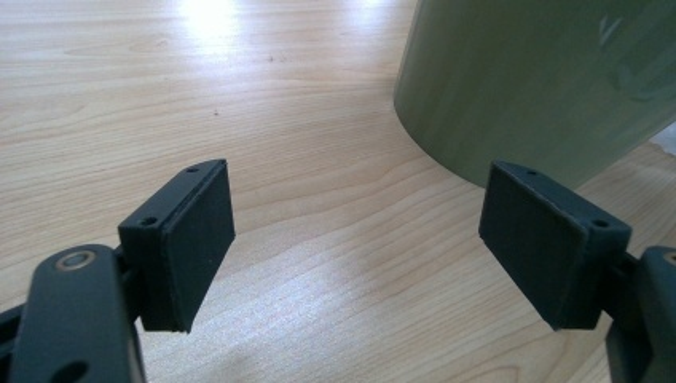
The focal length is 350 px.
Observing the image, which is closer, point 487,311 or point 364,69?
point 487,311

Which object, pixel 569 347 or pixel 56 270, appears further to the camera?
pixel 569 347

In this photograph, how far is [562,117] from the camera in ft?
0.580

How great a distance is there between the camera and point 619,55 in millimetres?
148

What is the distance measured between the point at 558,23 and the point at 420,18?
0.087 metres

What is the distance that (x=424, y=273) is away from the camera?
0.606ft

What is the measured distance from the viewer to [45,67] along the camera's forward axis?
22.6 cm

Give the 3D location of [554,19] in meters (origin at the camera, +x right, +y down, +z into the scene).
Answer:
(0.094, -0.075, 0.149)

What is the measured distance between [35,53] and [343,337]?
27.3cm

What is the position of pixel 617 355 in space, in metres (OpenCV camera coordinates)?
(0.055, 0.032, 0.067)

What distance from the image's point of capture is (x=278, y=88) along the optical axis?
10.11 inches

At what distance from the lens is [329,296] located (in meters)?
0.167

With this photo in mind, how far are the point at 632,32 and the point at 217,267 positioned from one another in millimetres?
182

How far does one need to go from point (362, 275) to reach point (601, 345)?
12.9cm

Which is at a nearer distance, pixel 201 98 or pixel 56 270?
pixel 56 270

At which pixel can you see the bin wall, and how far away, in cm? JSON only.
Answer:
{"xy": [542, 78], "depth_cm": 16.7}

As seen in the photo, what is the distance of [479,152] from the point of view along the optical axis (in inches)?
8.39

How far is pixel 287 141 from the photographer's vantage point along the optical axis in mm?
226
